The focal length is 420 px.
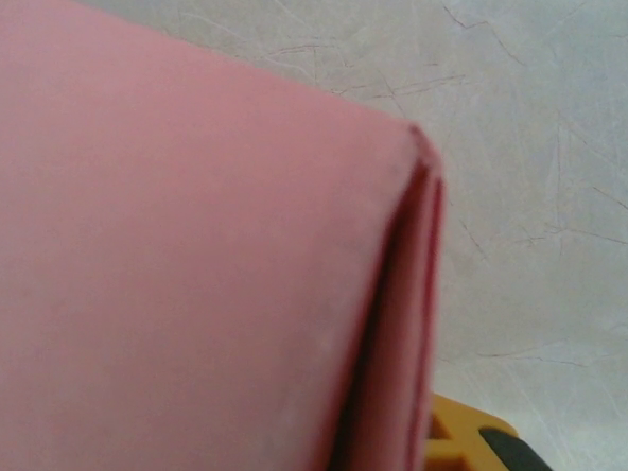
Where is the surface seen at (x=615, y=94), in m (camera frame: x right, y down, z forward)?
(0.095, -0.044, 0.132)

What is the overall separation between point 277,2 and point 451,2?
5.7cm

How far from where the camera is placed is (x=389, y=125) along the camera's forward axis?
13.3cm

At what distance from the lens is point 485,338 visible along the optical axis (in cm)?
13.0

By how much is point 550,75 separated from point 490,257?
6.1 cm

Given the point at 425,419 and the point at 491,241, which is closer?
the point at 425,419

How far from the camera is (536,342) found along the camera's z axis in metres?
0.130

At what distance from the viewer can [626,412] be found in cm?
12.8

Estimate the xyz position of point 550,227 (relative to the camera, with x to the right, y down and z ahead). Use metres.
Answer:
(0.073, -0.002, 0.131)

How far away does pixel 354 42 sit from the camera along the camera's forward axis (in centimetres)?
13.5

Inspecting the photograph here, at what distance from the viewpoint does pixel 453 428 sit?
0.064 m

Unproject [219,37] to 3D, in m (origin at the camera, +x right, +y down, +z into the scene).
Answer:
(-0.032, -0.066, 0.137)

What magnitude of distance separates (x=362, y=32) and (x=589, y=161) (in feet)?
0.271

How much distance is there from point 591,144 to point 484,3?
0.057 meters

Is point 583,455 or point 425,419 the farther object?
point 583,455

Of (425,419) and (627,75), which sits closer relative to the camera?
(425,419)

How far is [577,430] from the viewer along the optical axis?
0.421ft

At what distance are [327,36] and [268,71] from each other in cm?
2.2

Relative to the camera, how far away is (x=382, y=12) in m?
0.136

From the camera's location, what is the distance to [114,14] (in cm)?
13.8

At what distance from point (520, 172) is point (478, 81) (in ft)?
0.105
